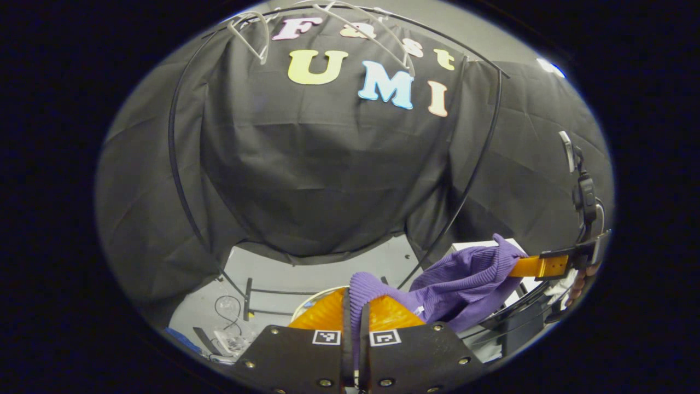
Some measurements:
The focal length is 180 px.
### For this image, is the spot at pixel [398, 327] less than 30 millimetres away from the camera? Write 1 for yes and 0 for no.
0

### What is the distance between the camera and the spot at pixel [240, 140] (mm)? No need to be exact. Spell it out.
Seven hundred twelve millimetres.

### Is the distance from the camera to the spot at pixel [232, 166] smaller than the distance from the camera to the spot at pixel [306, 221]? Write 1 for yes and 0 for no.
1

### How far is the spot at pixel [420, 146] from me, looking through this camera (mm)? No need to be exact. Spell it out.
Nine hundred thirteen millimetres.

### Where along the depth axis is the spot at pixel [399, 179], counting from the camera (mm)? No need to be exact. Spell it out.
One thousand seven millimetres.

